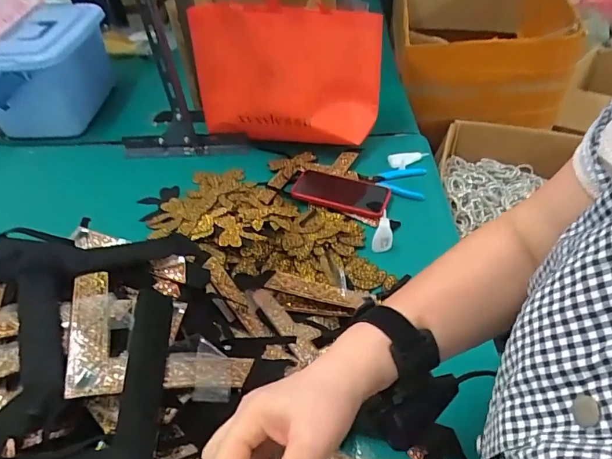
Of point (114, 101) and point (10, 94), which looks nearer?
point (10, 94)

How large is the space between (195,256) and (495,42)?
2.522ft

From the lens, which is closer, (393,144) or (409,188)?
(409,188)

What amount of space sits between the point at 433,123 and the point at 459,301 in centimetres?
79.8

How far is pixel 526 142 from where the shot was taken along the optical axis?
107.4 centimetres

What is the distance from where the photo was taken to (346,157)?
0.808 metres

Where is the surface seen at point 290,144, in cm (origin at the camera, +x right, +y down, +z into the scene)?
(-2.6, -15.9, 84.4)

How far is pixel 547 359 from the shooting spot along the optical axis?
22.3cm

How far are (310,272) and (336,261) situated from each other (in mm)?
41

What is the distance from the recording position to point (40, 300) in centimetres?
43.2

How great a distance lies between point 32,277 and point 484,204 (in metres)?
0.866

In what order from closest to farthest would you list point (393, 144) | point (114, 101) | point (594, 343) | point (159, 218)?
point (594, 343), point (159, 218), point (393, 144), point (114, 101)

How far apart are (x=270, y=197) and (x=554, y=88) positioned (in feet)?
2.427

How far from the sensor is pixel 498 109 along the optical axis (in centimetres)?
102.4

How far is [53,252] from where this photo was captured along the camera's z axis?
45.9 cm

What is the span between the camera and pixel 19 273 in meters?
0.439

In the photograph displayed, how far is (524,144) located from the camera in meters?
1.075

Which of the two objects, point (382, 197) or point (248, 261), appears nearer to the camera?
point (248, 261)

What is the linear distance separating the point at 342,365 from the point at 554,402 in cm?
12.9

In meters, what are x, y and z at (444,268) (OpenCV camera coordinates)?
(0.109, 0.030, 0.338)

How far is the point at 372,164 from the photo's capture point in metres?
0.810

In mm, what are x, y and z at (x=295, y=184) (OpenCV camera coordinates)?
(-16, -79, 783)

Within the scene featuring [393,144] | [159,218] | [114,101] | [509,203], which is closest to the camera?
[159,218]
